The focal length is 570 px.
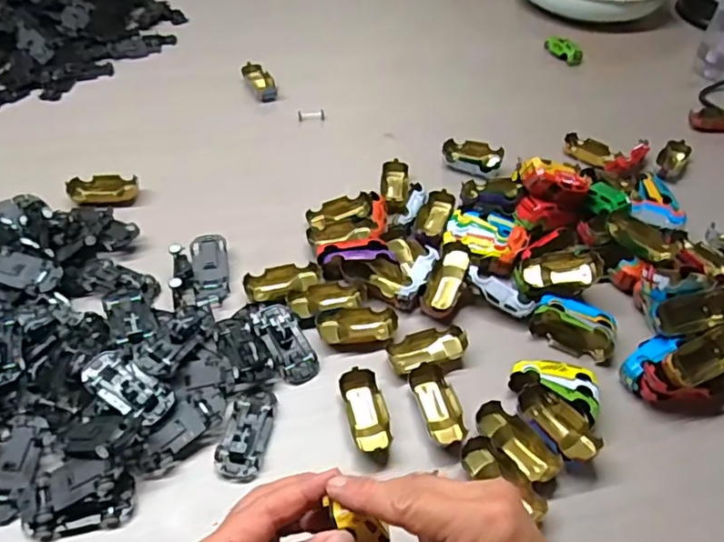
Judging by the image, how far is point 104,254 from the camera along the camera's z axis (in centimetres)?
50.7

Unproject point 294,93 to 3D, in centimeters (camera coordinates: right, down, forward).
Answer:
(-8.4, -22.5, 72.1)

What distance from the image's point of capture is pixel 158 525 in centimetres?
36.5

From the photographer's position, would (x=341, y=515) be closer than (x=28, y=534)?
Yes

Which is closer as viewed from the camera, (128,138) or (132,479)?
(132,479)

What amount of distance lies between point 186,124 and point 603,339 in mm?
510

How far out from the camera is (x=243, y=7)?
863 mm

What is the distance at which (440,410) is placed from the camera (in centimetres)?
42.8

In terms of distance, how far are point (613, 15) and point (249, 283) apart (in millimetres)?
691

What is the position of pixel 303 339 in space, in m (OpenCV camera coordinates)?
(-0.045, 0.054, 0.448)

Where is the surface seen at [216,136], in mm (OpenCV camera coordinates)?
(-166, -154, 660)

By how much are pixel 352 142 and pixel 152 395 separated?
1.197ft

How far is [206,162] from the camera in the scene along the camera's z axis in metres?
0.62

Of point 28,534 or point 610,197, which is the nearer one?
point 28,534

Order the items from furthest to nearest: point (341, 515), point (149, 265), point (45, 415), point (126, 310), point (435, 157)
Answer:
point (435, 157), point (149, 265), point (126, 310), point (45, 415), point (341, 515)

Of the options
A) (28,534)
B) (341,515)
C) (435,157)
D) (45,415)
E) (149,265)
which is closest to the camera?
(341,515)

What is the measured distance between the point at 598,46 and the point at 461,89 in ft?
0.69

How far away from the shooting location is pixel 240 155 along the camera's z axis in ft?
2.08

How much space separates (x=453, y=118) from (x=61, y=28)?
1.666 feet

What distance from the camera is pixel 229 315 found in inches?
18.59

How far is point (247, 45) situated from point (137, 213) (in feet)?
1.17

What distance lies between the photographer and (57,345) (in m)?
0.42

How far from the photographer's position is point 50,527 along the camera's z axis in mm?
356
